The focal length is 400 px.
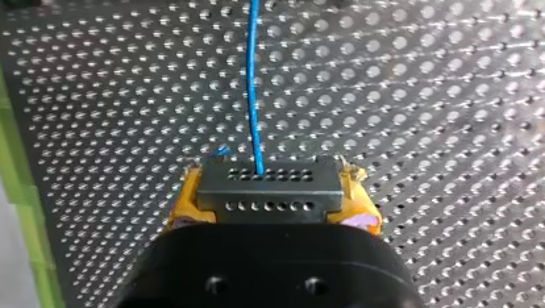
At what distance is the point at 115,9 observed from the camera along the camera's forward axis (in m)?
0.387

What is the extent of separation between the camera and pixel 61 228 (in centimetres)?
47.2

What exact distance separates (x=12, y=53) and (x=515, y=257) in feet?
1.716

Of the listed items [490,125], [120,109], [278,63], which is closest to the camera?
[490,125]

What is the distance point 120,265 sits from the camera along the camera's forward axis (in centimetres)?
45.3

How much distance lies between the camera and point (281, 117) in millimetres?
351

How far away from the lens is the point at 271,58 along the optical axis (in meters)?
0.342

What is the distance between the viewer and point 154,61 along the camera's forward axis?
38.2cm

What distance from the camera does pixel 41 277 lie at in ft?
1.673

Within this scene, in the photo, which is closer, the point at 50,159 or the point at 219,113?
the point at 219,113

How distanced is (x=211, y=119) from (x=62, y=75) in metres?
0.175

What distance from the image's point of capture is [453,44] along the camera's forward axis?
0.299 metres

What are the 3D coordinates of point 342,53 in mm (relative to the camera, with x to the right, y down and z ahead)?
(57, -81, 324)

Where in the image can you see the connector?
(269, 188)

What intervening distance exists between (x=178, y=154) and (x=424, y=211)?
0.767ft

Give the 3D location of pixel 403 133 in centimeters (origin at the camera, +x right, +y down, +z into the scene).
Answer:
(10.7, -1.7, 32.4)

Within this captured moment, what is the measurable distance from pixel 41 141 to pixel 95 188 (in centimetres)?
8.3
